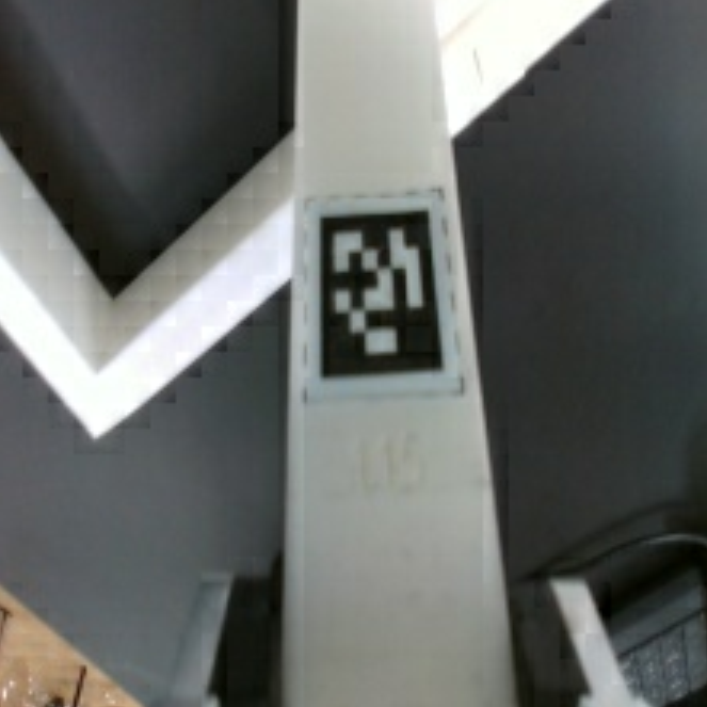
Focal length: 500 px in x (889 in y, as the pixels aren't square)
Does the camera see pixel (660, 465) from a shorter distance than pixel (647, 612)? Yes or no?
Yes
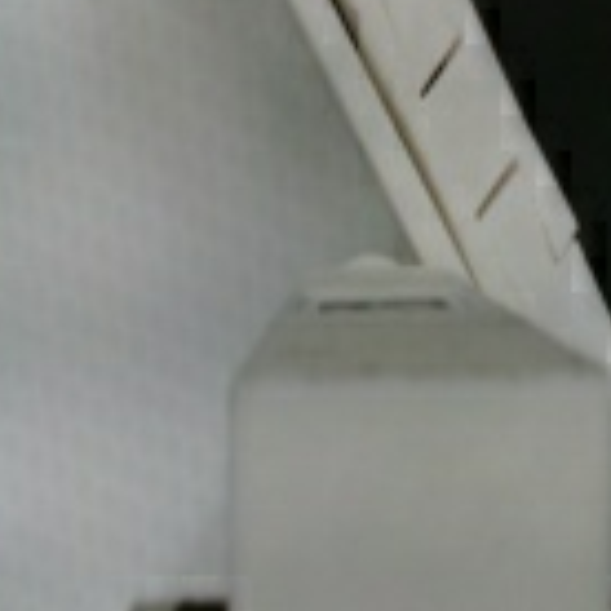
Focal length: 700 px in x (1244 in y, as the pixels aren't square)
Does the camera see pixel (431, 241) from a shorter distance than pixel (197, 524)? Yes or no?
Yes
